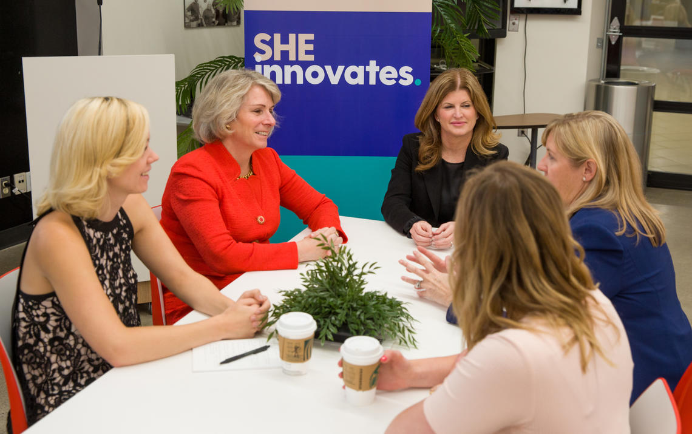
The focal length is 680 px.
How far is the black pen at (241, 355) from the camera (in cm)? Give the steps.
Edges: (219, 363), (270, 346)
Real size across the view ~ 12.8 cm
Size in pixels = sqrt((270 - 219)**2 + (363 - 346)**2) = 54 px
Depth = focal length * real size / size in pixels = 680 * 12.8 / 54 = 161.2 cm
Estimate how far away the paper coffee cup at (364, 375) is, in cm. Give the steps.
Edges: (361, 336), (361, 406)
Real size across the view ~ 14.3 cm
Size in pixels = 406 - 336 = 70 px
Depth = focal length * real size / size in pixels = 680 * 14.3 / 70 = 138.9 cm
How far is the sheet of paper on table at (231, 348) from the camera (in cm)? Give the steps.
Edges: (191, 356), (278, 352)
Real size across the view ~ 20.9 cm
Size in pixels = sqrt((278 - 191)**2 + (356 - 352)**2) = 87 px
Depth = focal length * real size / size in pixels = 680 * 20.9 / 87 = 163.4 cm
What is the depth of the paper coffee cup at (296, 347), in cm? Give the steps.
Edges: (296, 311), (296, 375)
Real size across the view ~ 13.9 cm
Size in pixels = 375 - 311 = 64 px
Depth = focal length * real size / size in pixels = 680 * 13.9 / 64 = 147.7 cm
